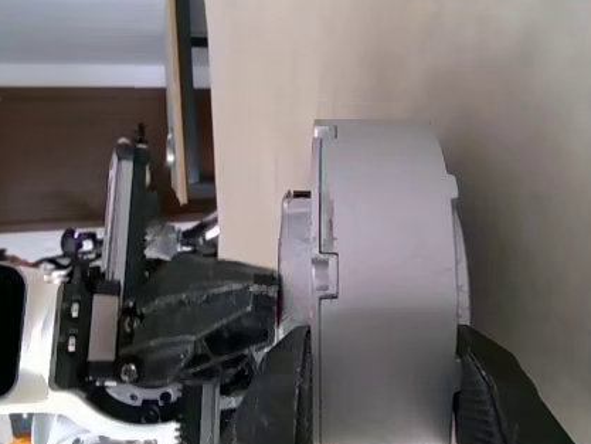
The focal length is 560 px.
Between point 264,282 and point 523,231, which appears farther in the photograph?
point 523,231

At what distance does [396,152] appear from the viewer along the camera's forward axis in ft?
0.342

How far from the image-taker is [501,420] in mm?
70

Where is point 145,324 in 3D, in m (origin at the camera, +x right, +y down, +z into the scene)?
(-0.040, 0.027, 0.146)

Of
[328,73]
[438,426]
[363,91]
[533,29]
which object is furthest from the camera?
[328,73]

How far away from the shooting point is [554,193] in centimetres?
11.0

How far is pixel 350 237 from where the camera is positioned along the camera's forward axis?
0.092m

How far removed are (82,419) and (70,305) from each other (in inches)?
1.57

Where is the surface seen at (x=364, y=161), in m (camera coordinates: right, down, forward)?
(0.013, -0.011, 0.103)

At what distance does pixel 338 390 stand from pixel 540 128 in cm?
6.8

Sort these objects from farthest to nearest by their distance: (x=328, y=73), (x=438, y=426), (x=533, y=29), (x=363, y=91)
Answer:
(x=328, y=73) > (x=363, y=91) > (x=533, y=29) > (x=438, y=426)

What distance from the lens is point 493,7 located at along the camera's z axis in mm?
127

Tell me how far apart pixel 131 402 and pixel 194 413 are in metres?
0.021

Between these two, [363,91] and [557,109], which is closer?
[557,109]

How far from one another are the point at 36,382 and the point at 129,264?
1.77 inches

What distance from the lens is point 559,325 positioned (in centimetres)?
11.2

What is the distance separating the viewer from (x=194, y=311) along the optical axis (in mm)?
120

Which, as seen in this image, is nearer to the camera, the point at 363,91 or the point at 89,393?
the point at 89,393

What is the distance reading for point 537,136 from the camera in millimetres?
114

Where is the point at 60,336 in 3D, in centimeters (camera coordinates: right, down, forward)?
(-6.5, 3.2, 15.4)

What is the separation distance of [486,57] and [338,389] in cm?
8.5

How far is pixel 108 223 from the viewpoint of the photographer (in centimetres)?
17.1

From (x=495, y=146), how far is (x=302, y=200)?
0.049m
